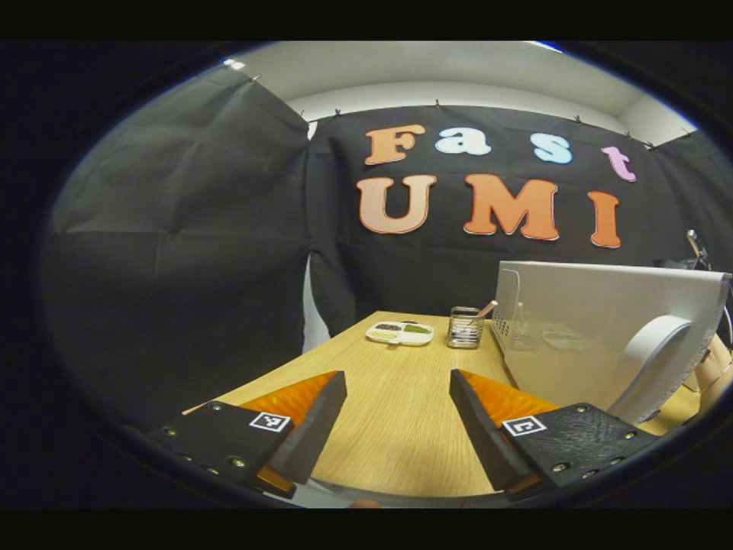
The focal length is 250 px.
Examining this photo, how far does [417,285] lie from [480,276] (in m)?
0.26

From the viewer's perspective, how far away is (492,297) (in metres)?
0.85

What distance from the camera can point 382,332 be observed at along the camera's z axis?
628 millimetres

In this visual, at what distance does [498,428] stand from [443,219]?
0.91 m

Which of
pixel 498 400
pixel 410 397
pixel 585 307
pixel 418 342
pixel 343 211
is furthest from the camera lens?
pixel 343 211

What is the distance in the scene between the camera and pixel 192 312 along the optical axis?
2.024 ft

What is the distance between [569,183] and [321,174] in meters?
1.13

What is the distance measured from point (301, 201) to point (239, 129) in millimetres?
514

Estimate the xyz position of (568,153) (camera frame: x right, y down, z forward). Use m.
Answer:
(0.834, -0.608, 0.646)

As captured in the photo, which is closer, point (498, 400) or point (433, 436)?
point (498, 400)

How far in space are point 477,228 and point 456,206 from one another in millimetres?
126

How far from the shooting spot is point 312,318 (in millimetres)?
1176

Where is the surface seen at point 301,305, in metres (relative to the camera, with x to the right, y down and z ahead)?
(-0.309, 0.160, 1.124)

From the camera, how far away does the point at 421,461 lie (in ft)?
0.61

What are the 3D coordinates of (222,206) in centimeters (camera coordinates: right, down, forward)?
(-50.3, -26.5, 70.9)

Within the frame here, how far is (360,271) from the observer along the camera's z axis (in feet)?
3.48

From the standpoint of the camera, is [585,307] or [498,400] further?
[585,307]

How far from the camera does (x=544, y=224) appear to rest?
0.73 metres

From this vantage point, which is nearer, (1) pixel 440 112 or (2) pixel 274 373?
(2) pixel 274 373

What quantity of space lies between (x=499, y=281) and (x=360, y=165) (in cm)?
83.4

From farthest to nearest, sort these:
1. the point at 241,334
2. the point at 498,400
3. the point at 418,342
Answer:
the point at 241,334 → the point at 418,342 → the point at 498,400

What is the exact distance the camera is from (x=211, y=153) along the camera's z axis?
2.036 ft

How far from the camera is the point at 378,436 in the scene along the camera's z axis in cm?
24.0
